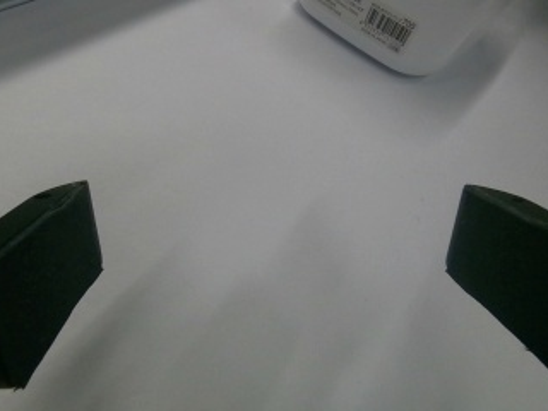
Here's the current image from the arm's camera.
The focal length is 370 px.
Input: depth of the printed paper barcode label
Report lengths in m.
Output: approx. 0.201 m
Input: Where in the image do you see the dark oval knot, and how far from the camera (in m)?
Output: not in frame
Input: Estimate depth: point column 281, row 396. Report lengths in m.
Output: approx. 0.112 m
